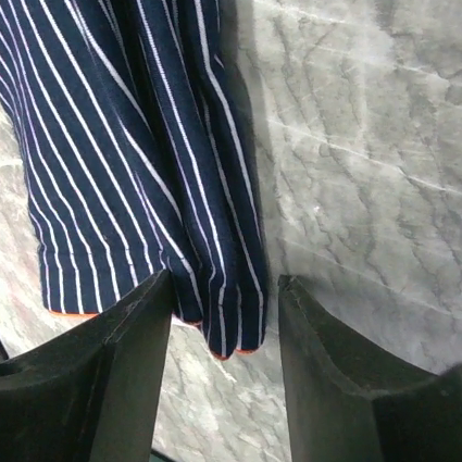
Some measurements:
[request] Along the tool's pointing axis, how far past the tip is the cloth at (129, 151)? Use a full sentence.
[reply] The along-axis distance from the fingertips to the cloth at (129, 151) works out to 14 millimetres.
[request] How much do the fingers need to go left or right to get in line with the cloth at (129, 151)? Use a full sentence.
[reply] For the fingers to line up with the cloth at (129, 151), the hand should shift 24 millimetres left.
